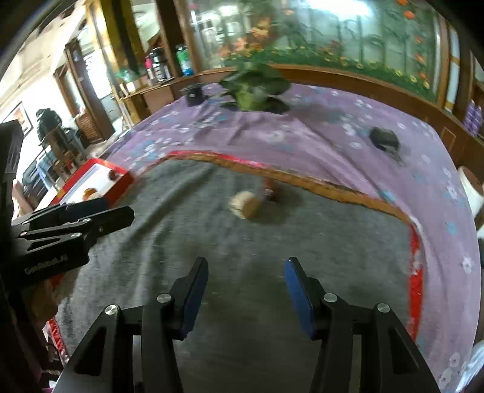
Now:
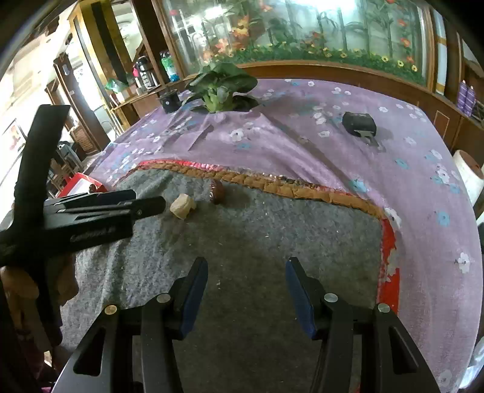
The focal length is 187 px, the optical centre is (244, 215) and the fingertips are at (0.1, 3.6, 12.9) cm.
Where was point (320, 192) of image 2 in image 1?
[362, 198]
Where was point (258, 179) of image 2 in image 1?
[307, 181]
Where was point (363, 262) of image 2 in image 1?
[397, 259]
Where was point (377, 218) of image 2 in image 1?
[406, 223]
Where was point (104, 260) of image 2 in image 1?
[136, 252]
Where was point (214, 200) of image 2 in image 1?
[270, 197]
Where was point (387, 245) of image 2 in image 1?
[413, 246]
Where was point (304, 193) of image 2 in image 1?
[349, 197]
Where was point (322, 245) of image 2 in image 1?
[367, 243]
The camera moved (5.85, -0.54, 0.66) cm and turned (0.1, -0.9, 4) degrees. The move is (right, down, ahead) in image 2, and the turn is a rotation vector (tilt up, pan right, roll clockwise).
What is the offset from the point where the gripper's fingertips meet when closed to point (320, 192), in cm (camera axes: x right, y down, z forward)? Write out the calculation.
Same point in image 1: (362, 198)
Lens distortion: too large to triangulate
Depth by eye ≈ 16.7 cm
Right of the camera ≈ 7.3 cm
Down from the camera ≈ -2.2 cm
Offset = (right, down, depth) − fingertips = (7.3, -2.2, 16.7) − (0.1, 3.6, 12.9) = (7.2, -5.8, 3.8) cm
Between the fingers? no
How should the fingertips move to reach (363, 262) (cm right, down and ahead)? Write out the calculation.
Same point in image 1: (397, 259)
Lens distortion: too large to triangulate
Depth by eye ≈ 12.2 cm
Right of the camera ≈ 9.4 cm
Down from the camera ≈ 3.8 cm
Offset = (right, down, depth) − fingertips = (9.4, 3.8, 12.2) − (0.1, 3.6, 12.9) = (9.3, 0.2, -0.7) cm
Between the fingers? no
